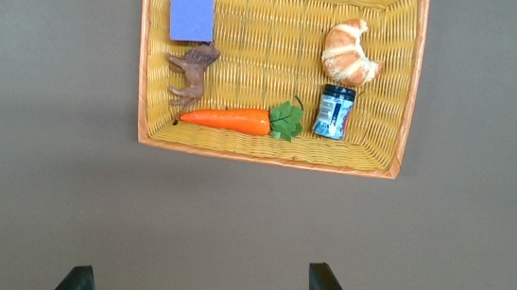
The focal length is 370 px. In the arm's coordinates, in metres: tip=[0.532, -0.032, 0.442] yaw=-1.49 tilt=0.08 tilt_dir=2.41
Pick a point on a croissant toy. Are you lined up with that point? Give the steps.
Croissant toy: at (345, 61)
Spot straight below the gripper: (232, 129)
Gap right in the picture ≈ 0.165 m
Gap up in the picture ≈ 0.102 m
Picture right, in the arm's axes = (cos(yaw), sin(yaw)) = (cos(-1.49), sin(-1.49)) = (0.081, -0.997)
Picture up, in the arm's axes = (-sin(yaw), cos(yaw)) = (0.997, 0.081)
Move = gap right · picture right + gap up · picture up = 0.165 · (0.081, -0.997) + 0.102 · (0.997, 0.081) = (0.115, -0.156) m
New position = tip + move = (0.532, -0.032) + (0.115, -0.156) = (0.647, -0.188) m
Length of the move = √(0.115² + (-0.156)²) = 0.194 m
Lined up (within 0.02 m)? 0.194 ≥ 0.02, so no
